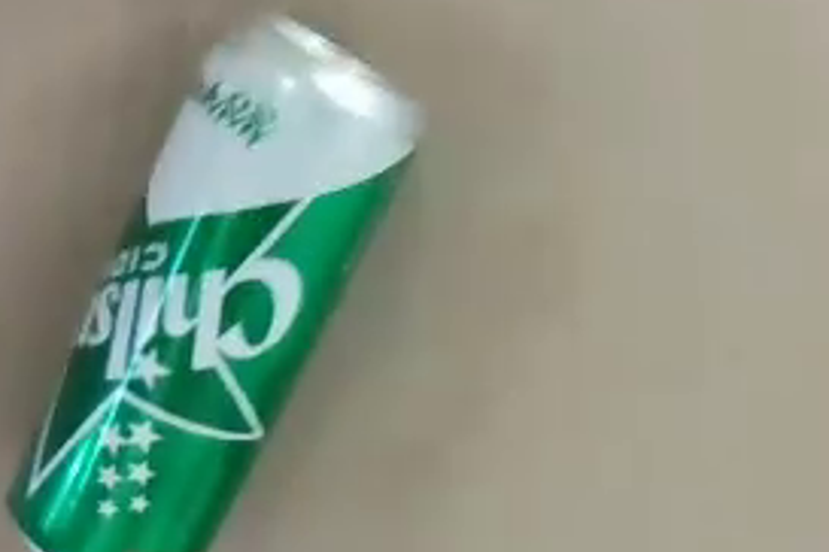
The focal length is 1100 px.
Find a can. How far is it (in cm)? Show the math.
Location: (214, 350)
Edges: (112, 265), (304, 361)
Apparent size = √((304 − 112)² + (361 − 265)²) = 215 px
Real size ≈ 4.9 cm
Distance from the camera = focal length × real size ÷ apparent size = 1100 × 4.9 ÷ 215 = 25.1 cm
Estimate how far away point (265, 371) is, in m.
0.247
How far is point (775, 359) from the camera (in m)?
0.312
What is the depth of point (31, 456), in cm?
26.4
